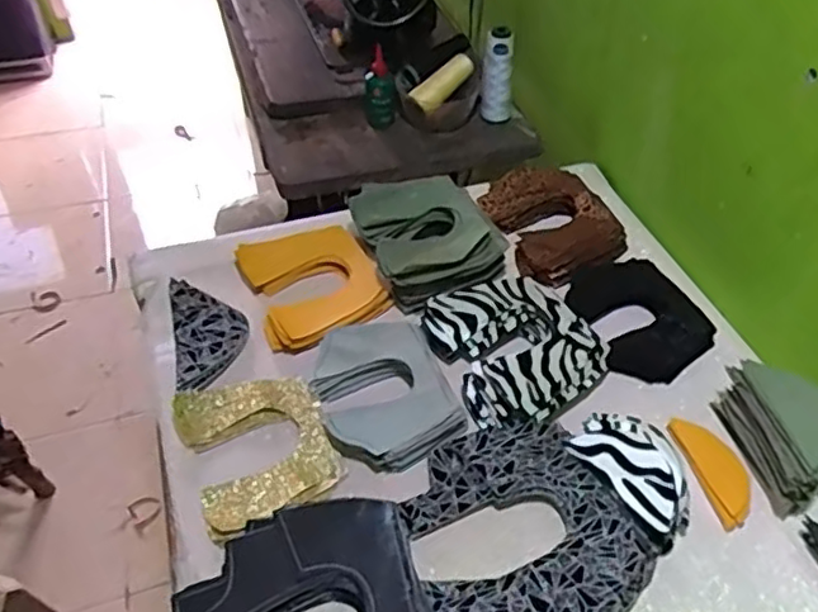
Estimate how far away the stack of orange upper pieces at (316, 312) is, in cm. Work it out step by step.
Endpoints: (266, 339), (388, 288)
Real size ≈ 14.9 cm
Size in the image = √((388 − 266)² + (339 − 288)²) = 132 px
Focal length ≈ 740 px
Depth = focal length × real size / size in the image = 740 × 14.9 / 132 = 83.5 cm
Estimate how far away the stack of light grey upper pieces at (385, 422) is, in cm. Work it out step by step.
Endpoints: (340, 327), (412, 465)
Real size ≈ 15.1 cm
Size in the image = √((412 − 340)² + (465 − 327)²) = 156 px
Depth = focal length × real size / size in the image = 740 × 15.1 / 156 = 71.6 cm
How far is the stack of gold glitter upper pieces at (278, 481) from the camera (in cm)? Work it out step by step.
Endpoints: (181, 392), (228, 539)
Real size ≈ 14.4 cm
Size in the image = √((228 − 181)² + (539 − 392)²) = 154 px
Depth = focal length × real size / size in the image = 740 × 14.4 / 154 = 69.2 cm
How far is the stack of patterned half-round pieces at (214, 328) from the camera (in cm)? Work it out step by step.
Endpoints: (184, 279), (184, 391)
Real size ≈ 11.7 cm
Size in the image = 391 − 279 = 112 px
Depth = focal length × real size / size in the image = 740 × 11.7 / 112 = 77.3 cm
